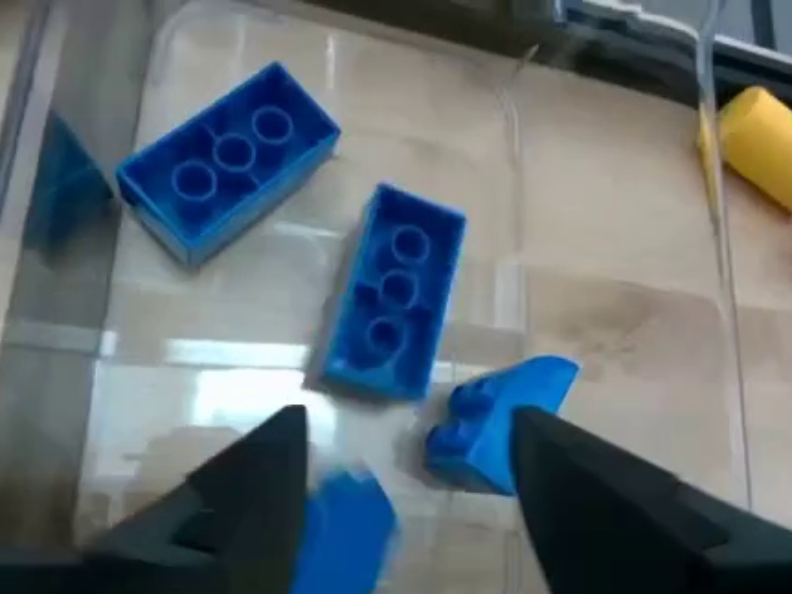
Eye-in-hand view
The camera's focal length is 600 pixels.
the yellow cylinder distance along gripper axis: 0.169 m
finger alignment to the yellow cylinder: right by 0.172 m, up by 0.044 m
the small blue block at <467, 444> relative to gripper: right by 0.024 m, down by 0.034 m, forward by 0.058 m
